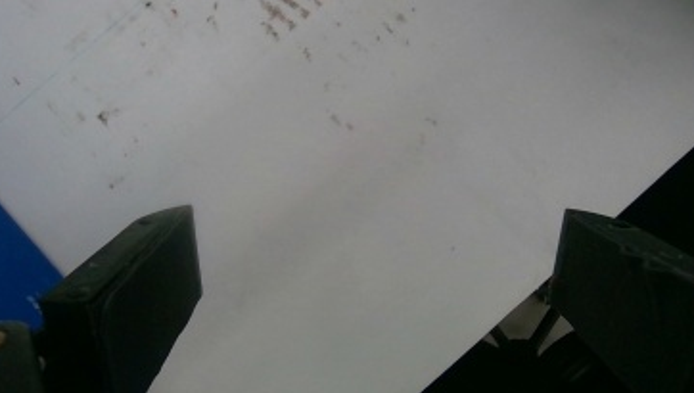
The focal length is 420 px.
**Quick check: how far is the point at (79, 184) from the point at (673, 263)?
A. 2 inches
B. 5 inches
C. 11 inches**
C

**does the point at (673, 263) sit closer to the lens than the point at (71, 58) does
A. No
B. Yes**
B

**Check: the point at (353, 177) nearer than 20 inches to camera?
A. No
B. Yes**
B

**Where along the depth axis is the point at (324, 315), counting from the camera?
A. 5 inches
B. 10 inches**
B

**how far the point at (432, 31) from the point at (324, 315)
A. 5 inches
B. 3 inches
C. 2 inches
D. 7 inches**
D

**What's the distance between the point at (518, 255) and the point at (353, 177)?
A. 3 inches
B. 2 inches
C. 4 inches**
C

